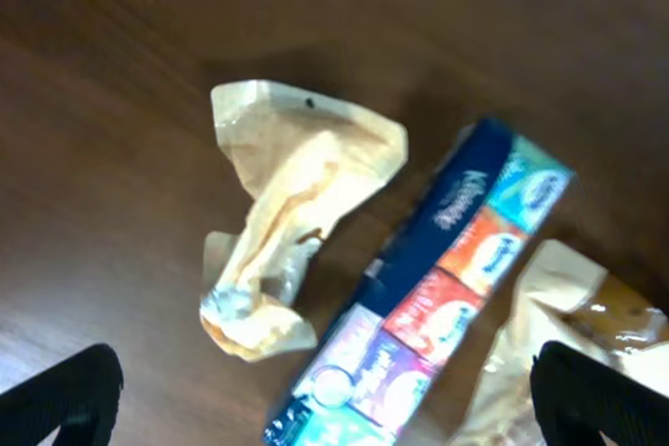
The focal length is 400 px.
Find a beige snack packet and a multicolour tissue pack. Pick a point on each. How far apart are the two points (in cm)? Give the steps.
Beige snack packet: at (315, 150), depth ≈ 25.7 cm
Multicolour tissue pack: at (435, 271), depth ≈ 26.4 cm
Offset in the image plane ≈ 11.1 cm
Depth offset = 26.4 - 25.7 = 0.7 cm
Distance = √(offset in the image plane² + depth offset²) = √(11.1² + 0.7²) = 11.1 cm
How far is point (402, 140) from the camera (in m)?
0.251
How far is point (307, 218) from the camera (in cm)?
27.6
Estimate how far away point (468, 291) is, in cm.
26.5
